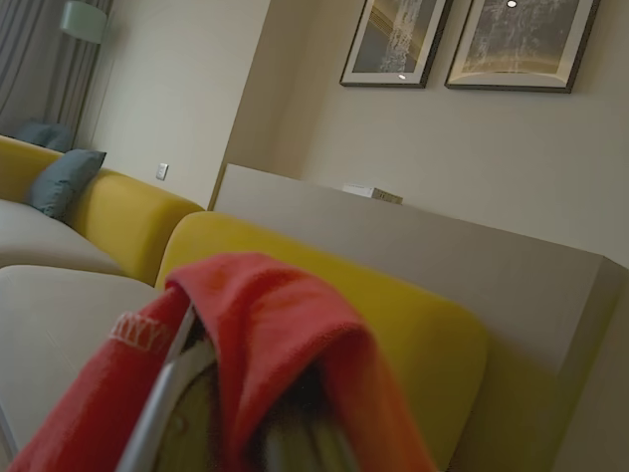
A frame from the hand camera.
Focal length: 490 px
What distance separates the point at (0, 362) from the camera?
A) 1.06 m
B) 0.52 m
A) 1.06 m
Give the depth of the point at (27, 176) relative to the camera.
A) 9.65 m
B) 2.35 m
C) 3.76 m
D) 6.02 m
B) 2.35 m
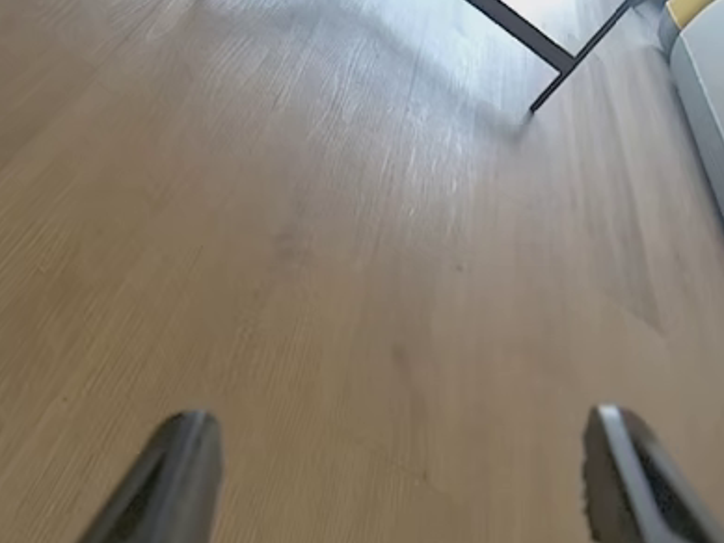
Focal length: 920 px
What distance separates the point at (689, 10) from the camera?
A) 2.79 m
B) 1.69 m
A) 2.79 m
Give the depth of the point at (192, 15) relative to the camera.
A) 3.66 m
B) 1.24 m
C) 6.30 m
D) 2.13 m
B) 1.24 m
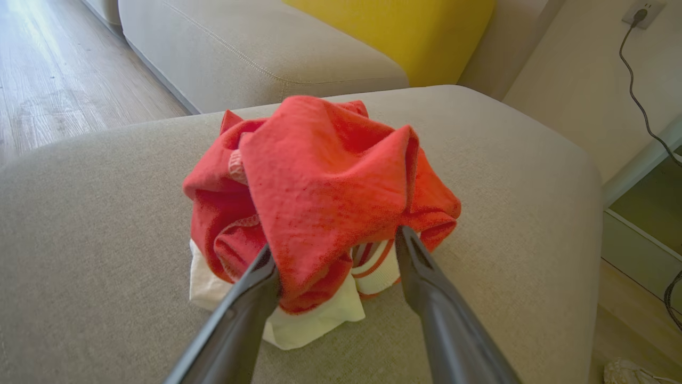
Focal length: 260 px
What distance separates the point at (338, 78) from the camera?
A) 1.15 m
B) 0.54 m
B) 0.54 m
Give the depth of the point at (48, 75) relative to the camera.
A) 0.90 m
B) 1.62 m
A) 0.90 m
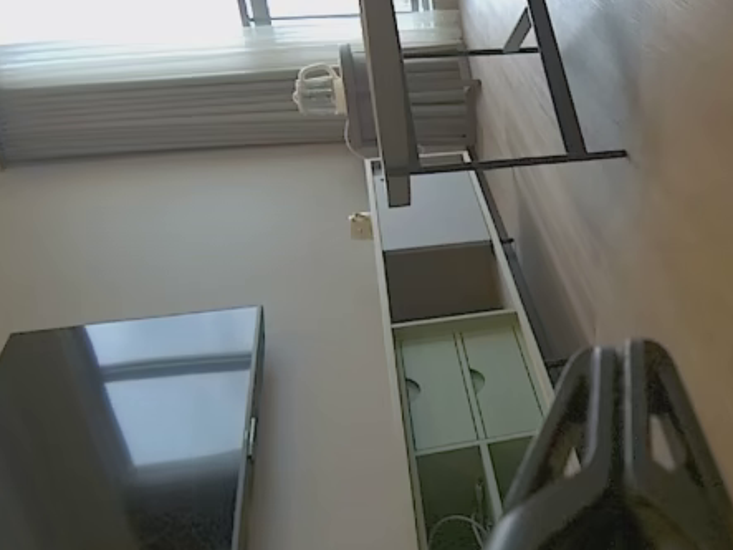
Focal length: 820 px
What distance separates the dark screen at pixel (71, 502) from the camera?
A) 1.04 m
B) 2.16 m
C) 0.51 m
B) 2.16 m
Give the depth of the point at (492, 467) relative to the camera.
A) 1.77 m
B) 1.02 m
A) 1.77 m
